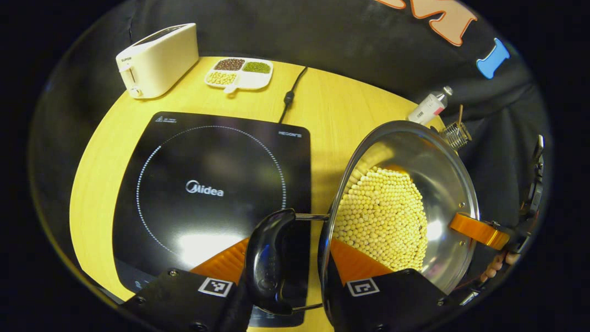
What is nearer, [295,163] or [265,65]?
[295,163]

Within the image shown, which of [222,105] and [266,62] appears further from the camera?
[266,62]

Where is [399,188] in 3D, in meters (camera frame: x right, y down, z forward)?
(0.140, 0.034, 0.204)

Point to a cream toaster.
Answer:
[158,60]

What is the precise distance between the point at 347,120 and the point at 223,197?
312mm

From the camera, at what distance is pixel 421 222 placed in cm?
19.0

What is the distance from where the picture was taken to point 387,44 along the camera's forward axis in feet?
1.04

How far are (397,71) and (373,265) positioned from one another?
578 millimetres

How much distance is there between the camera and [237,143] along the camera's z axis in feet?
0.74

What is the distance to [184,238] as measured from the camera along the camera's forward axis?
0.15 meters

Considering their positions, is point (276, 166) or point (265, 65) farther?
point (265, 65)

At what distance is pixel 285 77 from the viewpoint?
40.0 centimetres

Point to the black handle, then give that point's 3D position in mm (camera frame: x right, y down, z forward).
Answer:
(268,259), at (-16, 65, 93)

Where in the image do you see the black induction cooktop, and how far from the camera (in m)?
(213, 182), 0.194 m

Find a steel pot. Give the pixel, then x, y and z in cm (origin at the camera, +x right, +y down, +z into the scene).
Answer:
[433,171], at (19.6, 1.0, 19.1)

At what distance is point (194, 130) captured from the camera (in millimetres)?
219

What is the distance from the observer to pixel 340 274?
7.8 centimetres

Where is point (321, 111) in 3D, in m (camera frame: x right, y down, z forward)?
(0.058, -0.135, 0.366)

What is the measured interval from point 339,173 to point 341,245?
0.642 feet

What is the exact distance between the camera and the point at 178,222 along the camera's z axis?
15.9 cm

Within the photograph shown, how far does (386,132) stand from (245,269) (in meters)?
0.17
